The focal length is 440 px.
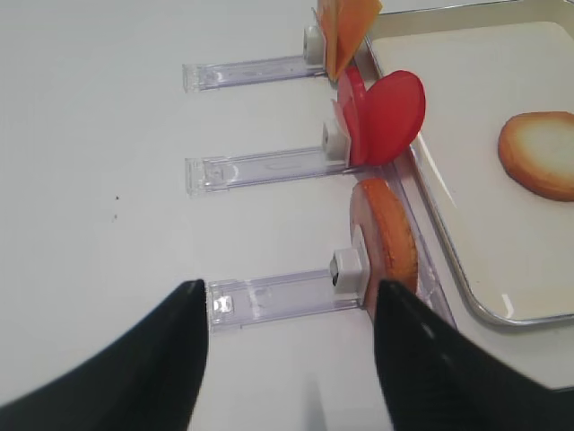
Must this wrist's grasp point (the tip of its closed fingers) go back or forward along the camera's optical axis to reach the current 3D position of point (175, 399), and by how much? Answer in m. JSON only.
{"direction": "back", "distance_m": 0.029}

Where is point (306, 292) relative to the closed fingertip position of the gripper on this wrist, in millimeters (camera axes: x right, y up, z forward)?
(13, -46, 216)

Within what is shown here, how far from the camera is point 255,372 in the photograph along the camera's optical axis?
305 mm

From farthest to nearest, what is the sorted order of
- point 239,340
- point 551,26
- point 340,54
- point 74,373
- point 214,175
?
point 551,26 → point 340,54 → point 214,175 → point 239,340 → point 74,373

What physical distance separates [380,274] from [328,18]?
0.949 ft

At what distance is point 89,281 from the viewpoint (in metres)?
0.348

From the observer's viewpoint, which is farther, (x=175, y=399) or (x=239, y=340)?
(x=239, y=340)

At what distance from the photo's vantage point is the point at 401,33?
0.518m

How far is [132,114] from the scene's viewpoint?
45.6 centimetres

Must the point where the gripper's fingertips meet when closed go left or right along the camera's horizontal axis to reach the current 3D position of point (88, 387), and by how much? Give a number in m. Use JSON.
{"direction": "left", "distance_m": 0.032}

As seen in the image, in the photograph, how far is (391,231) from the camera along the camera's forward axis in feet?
0.829

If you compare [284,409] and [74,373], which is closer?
[74,373]

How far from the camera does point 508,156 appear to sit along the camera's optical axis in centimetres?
39.4

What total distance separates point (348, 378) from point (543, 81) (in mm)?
367

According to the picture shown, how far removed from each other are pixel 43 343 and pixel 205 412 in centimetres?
13.1

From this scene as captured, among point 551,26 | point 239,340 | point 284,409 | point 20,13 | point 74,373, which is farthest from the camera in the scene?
point 20,13

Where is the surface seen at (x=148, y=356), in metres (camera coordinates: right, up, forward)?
(-0.025, -0.029, 0.079)

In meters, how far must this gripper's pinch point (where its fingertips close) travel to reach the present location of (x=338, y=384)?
0.207

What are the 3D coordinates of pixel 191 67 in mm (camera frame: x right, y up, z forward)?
(-109, 143, 496)

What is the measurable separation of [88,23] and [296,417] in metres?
0.515

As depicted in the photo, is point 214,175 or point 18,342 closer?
point 18,342

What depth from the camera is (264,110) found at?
0.453 metres

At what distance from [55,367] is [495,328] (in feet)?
1.028

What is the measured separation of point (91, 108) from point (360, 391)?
377mm

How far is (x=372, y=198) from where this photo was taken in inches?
10.63

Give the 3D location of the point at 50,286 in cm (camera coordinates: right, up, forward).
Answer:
(-18.6, -7.2, 34.7)

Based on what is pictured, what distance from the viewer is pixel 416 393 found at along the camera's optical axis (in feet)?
0.285
